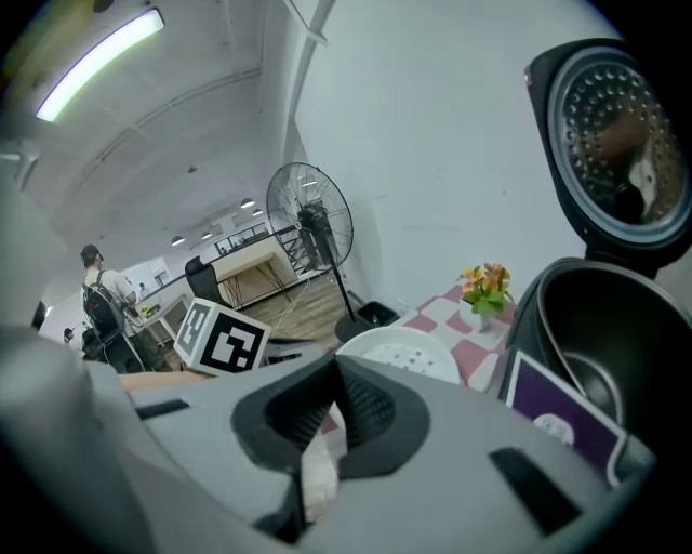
Q: what depth is pixel (473,226) at
Reply in plain English.
A: 41.0cm or so.
Q: Depth of pixel (458,331) from the viewer? Reply in plain English.
A: It's 30.3cm away.
Q: hey which is further back, pixel (296,126) or pixel (228,182)
Reply in plain English.
A: That would be pixel (228,182).
Q: Guess how far pixel (455,154) is from the lens. Reply in plain English.
A: It's 35.0cm away.
Q: How much distance separates the camera from pixel (389,155)? Reply in plain English.
A: Roughly 58.5cm.
Q: Looking at this photo, what's the depth of pixel (222,366)? Reply in plain English.
A: Pixel (222,366) sits about 11.9cm away.
